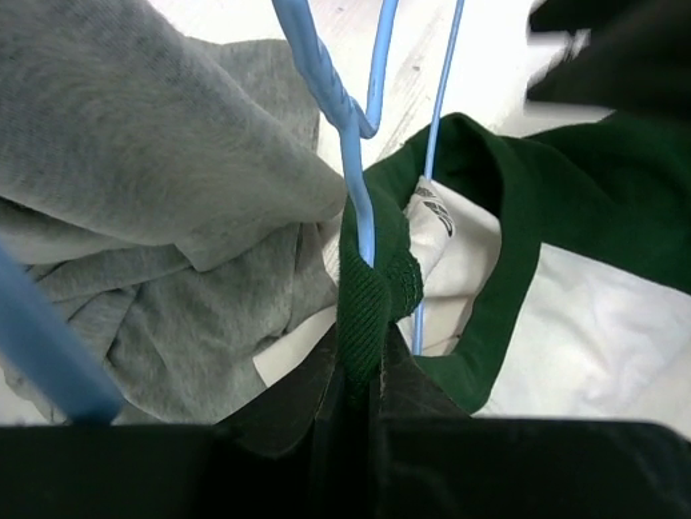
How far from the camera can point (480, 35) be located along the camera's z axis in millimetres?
344

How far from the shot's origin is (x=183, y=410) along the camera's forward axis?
302 mm

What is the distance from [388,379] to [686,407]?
0.289m

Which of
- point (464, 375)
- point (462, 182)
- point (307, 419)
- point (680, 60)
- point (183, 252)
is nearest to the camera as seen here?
point (307, 419)

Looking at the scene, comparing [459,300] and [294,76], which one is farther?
[294,76]

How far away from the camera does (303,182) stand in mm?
210

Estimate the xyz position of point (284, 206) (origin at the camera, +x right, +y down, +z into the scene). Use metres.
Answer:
(-0.027, -0.024, 0.240)

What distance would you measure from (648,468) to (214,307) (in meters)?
0.278

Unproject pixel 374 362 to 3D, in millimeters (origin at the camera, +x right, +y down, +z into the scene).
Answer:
(6, 22, 111)

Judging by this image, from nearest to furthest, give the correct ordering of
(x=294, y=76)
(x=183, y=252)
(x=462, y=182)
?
(x=462, y=182) < (x=183, y=252) < (x=294, y=76)

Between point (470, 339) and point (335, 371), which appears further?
point (470, 339)

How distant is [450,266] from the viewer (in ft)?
0.838

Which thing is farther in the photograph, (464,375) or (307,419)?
(464,375)

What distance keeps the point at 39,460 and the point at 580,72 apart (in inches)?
7.89

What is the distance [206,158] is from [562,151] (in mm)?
216

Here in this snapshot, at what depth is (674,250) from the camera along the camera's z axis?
287 mm

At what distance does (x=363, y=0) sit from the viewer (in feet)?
1.134

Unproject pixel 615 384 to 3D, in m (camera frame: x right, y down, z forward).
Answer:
(0.147, 0.068, 0.272)

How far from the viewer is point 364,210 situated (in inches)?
4.89

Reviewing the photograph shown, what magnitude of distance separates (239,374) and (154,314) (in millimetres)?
59

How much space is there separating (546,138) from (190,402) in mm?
256

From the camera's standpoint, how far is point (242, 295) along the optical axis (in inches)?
11.52

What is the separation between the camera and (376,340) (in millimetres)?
115
